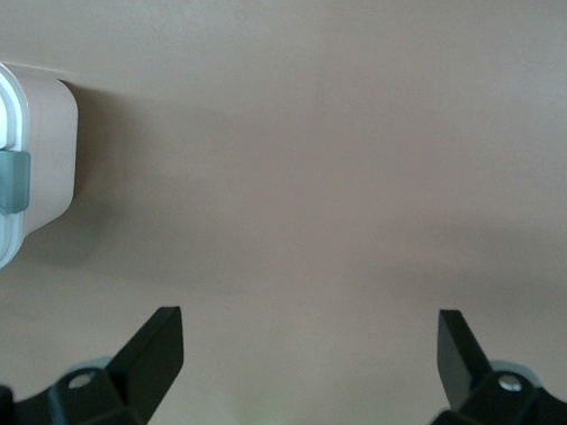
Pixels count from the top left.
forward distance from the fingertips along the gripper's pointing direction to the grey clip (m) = 0.275
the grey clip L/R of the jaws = left
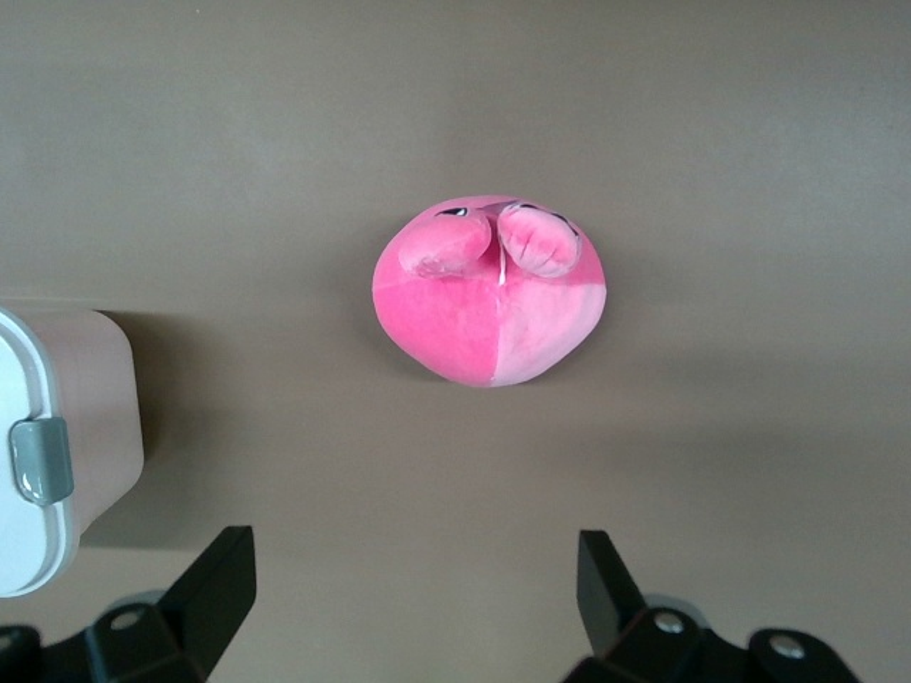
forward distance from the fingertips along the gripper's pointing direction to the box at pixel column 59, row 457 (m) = 0.248
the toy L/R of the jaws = right
